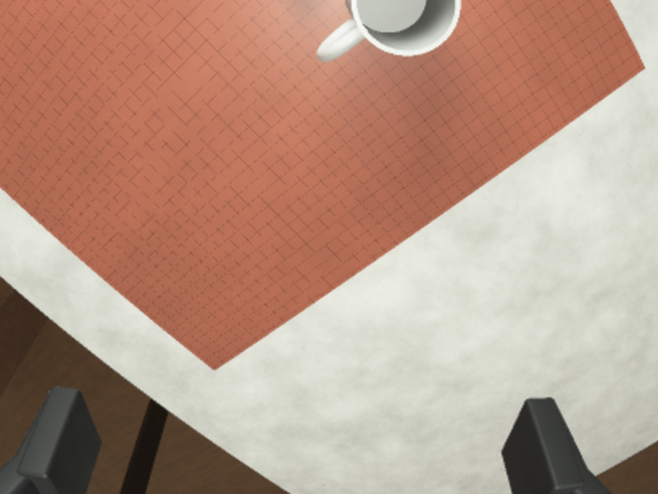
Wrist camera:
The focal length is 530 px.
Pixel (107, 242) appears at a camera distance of 50 centimetres.
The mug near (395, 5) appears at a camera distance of 39 centimetres.
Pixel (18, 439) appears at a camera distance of 199 centimetres.
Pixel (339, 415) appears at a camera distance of 62 centimetres.
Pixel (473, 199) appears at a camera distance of 48 centimetres.
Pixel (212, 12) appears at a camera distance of 39 centimetres.
